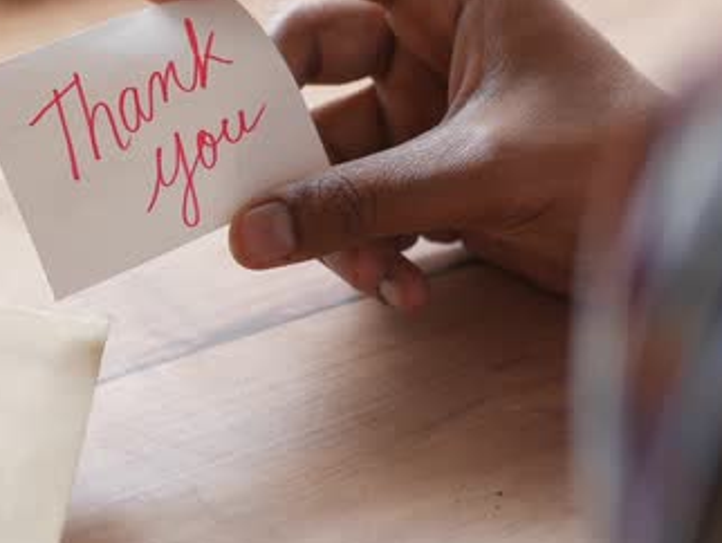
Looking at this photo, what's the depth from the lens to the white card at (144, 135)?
Around 25in.
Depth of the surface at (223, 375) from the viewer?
Maybe 26in.
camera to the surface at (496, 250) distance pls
I'd estimate 28in.
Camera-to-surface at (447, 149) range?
The depth is 26in.
